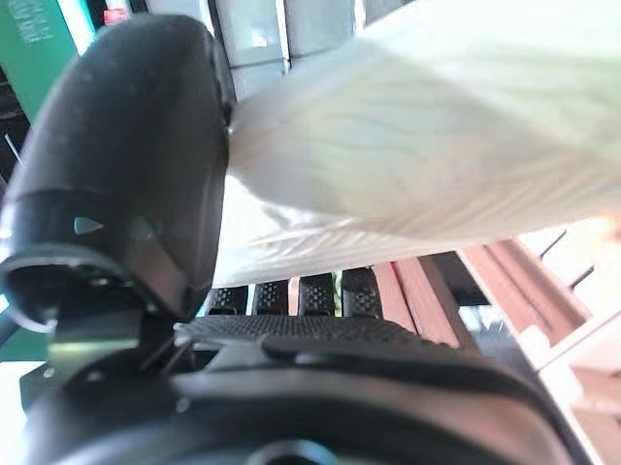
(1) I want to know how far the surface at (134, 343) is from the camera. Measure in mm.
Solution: That's 50 millimeters.
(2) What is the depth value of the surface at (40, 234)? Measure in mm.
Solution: Depth: 46 millimeters.
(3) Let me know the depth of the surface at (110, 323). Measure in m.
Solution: The camera is 0.051 meters from the surface at (110, 323).
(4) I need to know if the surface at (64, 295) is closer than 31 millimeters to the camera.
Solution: no
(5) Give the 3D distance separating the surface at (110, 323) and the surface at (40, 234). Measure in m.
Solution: 0.018 meters or so.
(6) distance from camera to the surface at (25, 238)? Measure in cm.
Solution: Looks like 4.6 centimeters.
